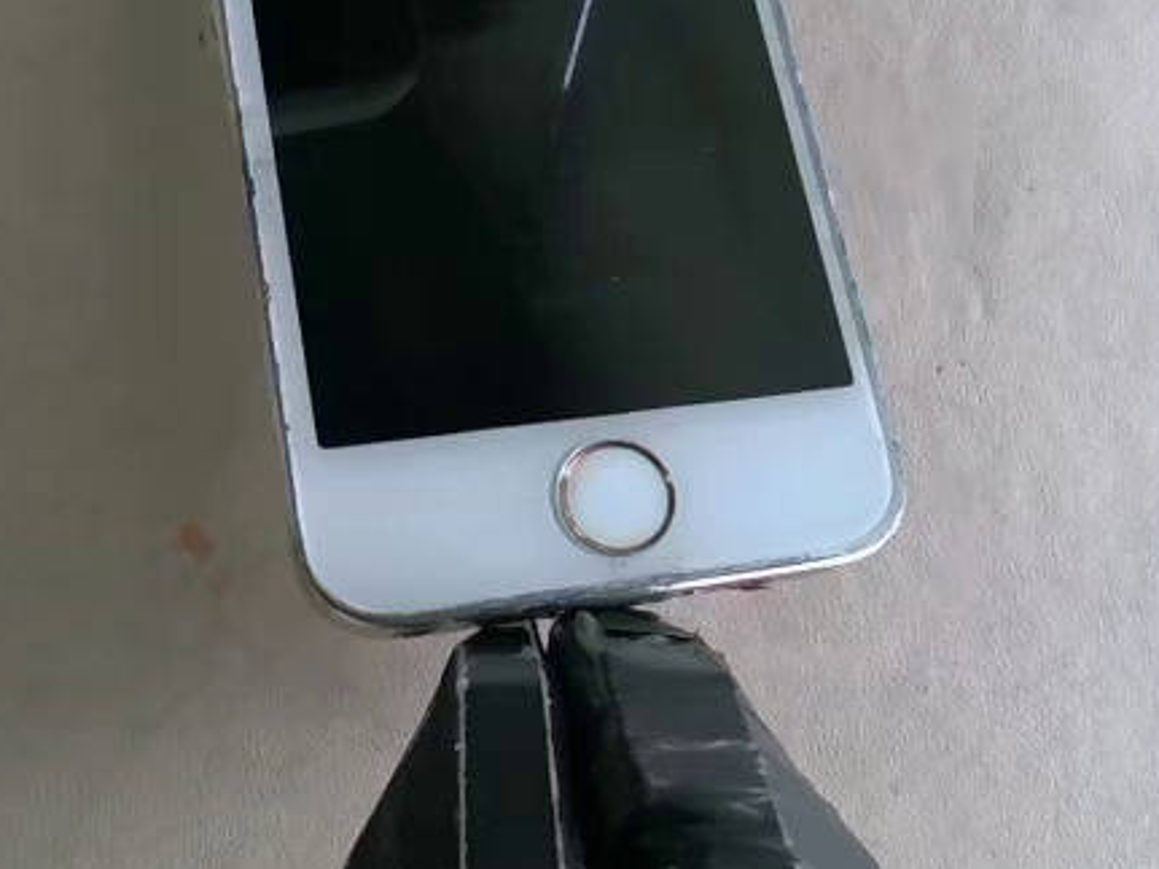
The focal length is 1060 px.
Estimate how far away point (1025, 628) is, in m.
0.120
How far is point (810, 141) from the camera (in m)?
0.105
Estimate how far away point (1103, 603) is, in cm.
12.2
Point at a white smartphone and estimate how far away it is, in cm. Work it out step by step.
Location: (568, 321)
Edges: (265, 279), (827, 198)
Size in pixels = sqrt((827 - 265)^2 + (279 - 198)^2) = 568 px
Actual size: about 5.5 cm
Depth = focal length * actual size / size in pixels = 1060 * 5.5 / 568 = 10.3 cm
